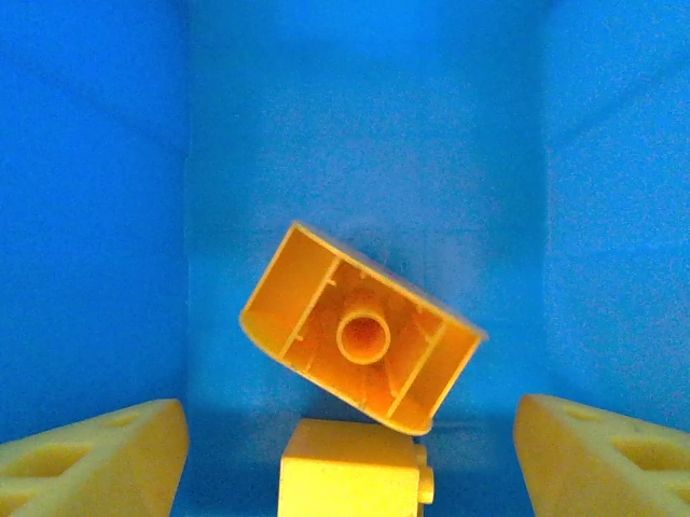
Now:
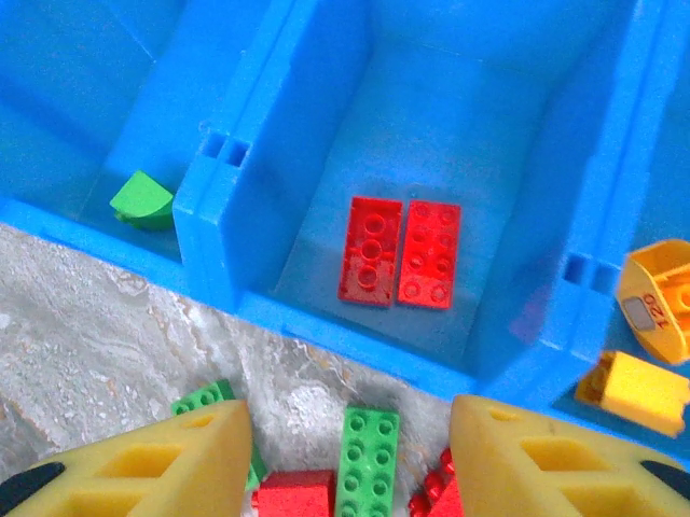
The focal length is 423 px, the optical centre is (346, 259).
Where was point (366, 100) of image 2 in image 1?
out of view
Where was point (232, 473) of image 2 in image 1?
on the gripper
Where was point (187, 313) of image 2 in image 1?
out of view
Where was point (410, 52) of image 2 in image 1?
out of view
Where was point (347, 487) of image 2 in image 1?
out of view
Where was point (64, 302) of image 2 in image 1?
out of view
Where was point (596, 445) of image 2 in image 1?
on the gripper
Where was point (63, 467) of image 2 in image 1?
on the gripper
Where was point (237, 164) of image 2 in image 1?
out of view
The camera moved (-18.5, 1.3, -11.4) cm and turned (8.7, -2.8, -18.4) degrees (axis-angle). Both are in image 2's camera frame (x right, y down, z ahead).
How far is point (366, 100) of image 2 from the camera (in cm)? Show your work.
In image 1: out of view, so can't triangulate
Estimated depth ≈ 29.5 cm
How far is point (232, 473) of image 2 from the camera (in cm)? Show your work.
In image 1: it moves with the camera, so can't triangulate
Estimated depth ≈ 8.1 cm
